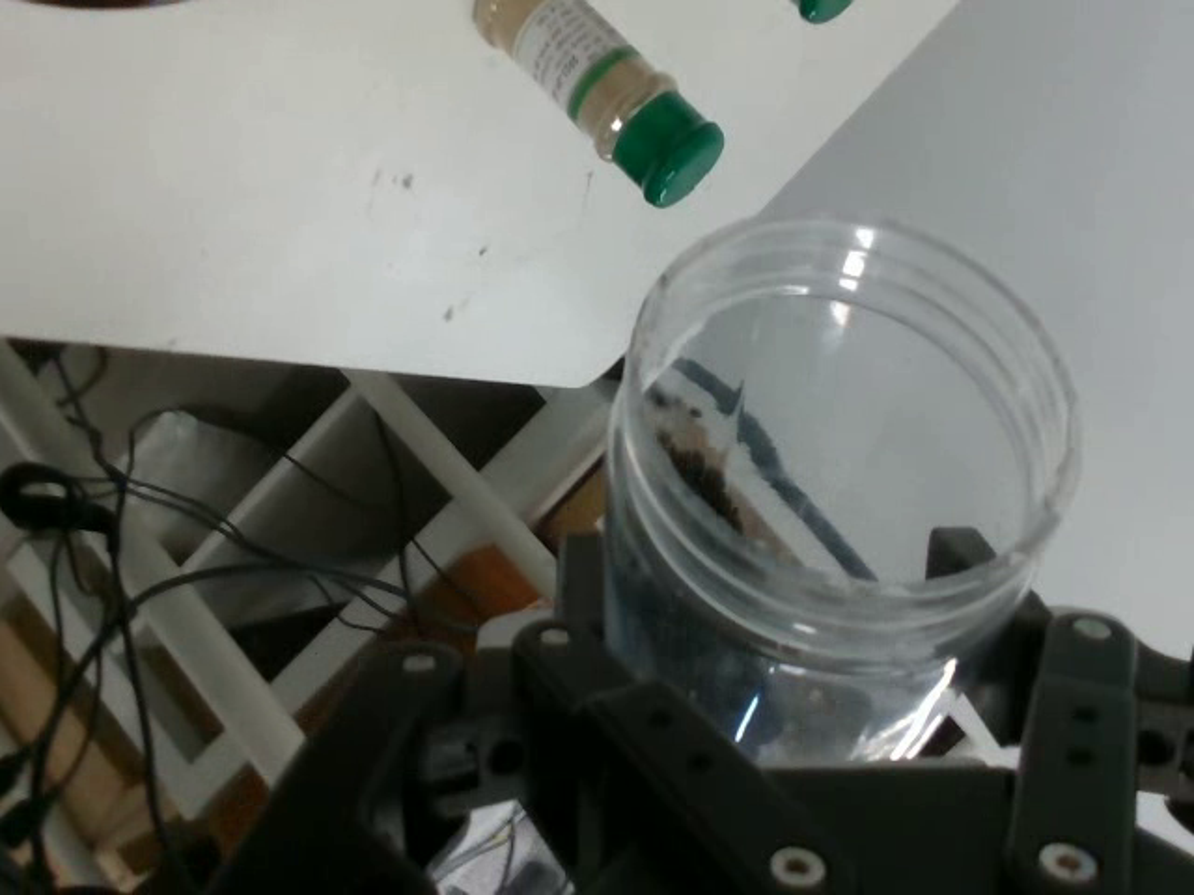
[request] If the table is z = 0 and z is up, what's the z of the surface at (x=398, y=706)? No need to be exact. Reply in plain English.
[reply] Its height is 0.22 m.
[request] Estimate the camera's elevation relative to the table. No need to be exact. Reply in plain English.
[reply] It's 0.25 m up.
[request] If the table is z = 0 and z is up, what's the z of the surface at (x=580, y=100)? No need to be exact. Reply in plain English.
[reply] Its height is 0.06 m.
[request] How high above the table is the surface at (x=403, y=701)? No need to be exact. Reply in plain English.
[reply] Its height is 0.22 m.
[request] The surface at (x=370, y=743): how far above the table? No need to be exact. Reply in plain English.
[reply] It's 0.23 m up.
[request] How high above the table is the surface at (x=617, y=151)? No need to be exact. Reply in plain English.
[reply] Its height is 0.08 m.
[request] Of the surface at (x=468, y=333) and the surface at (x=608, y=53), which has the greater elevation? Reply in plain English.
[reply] The surface at (x=608, y=53) is higher.
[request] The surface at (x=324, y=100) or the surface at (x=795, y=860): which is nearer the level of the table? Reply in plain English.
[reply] It's the surface at (x=324, y=100).
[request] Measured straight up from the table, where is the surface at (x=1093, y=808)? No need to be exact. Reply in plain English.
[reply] It's 0.28 m up.
